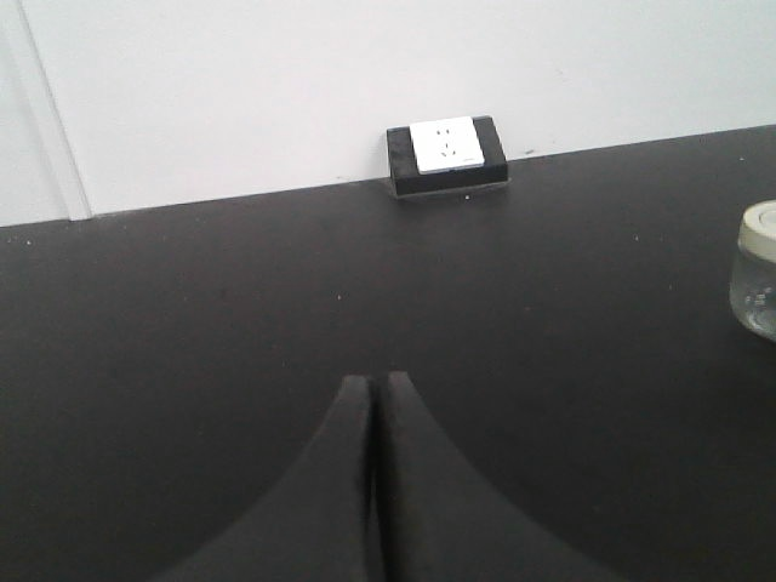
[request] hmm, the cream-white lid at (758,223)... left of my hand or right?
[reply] right
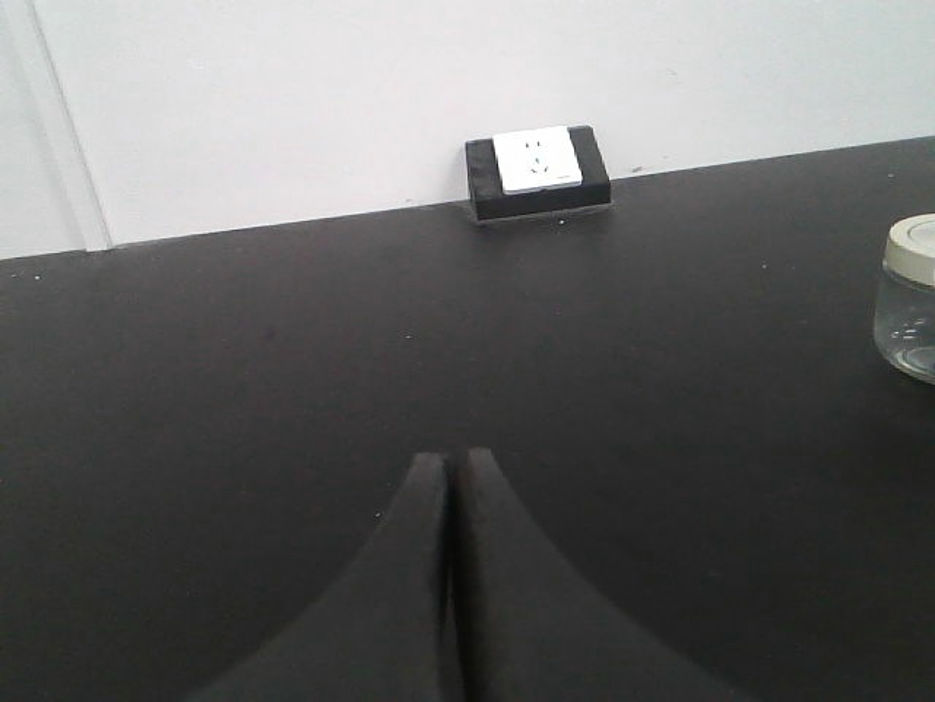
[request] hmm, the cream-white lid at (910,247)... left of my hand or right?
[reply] right
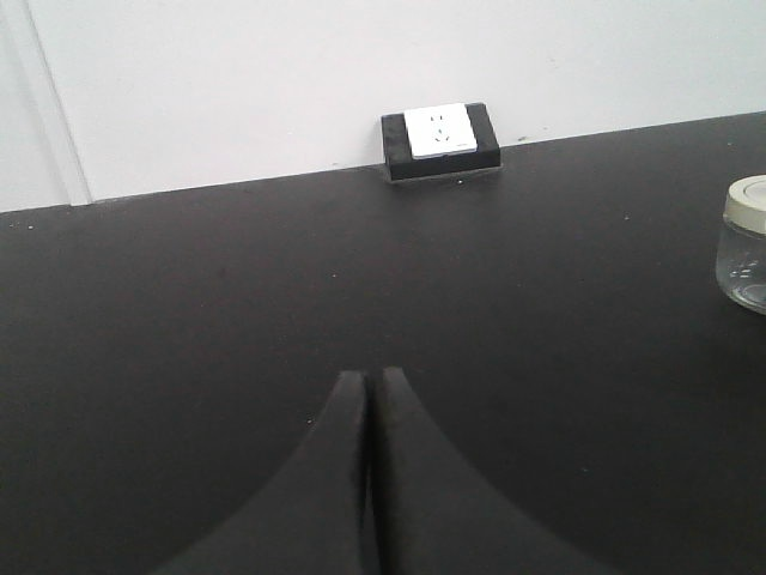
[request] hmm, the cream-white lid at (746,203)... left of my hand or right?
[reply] right
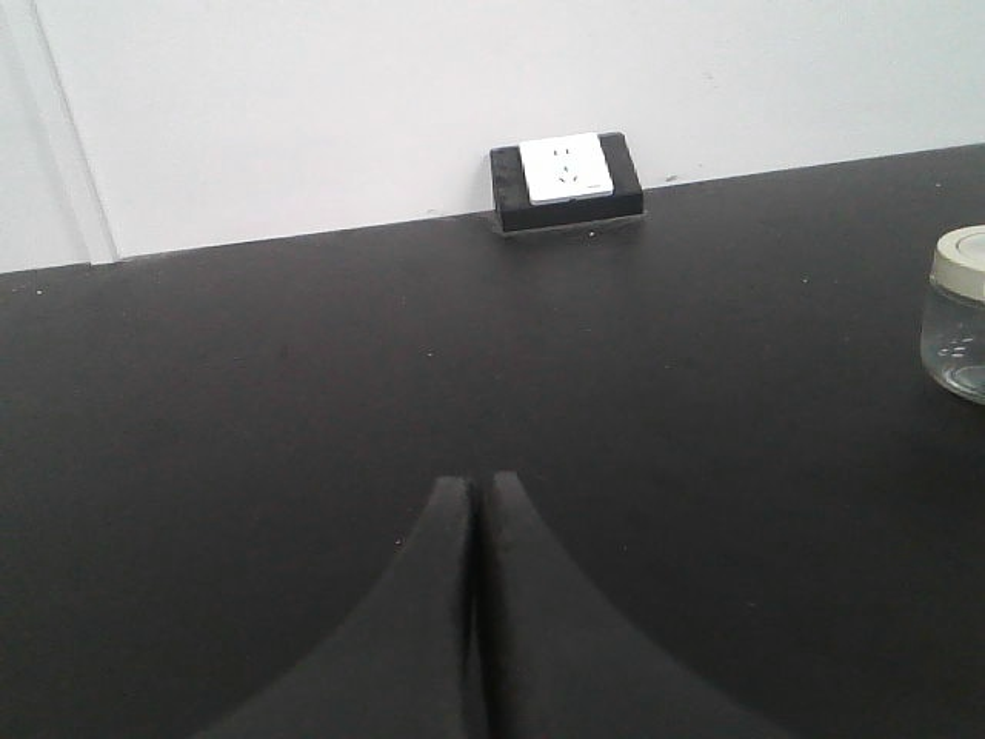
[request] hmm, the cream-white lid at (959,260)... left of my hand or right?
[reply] right
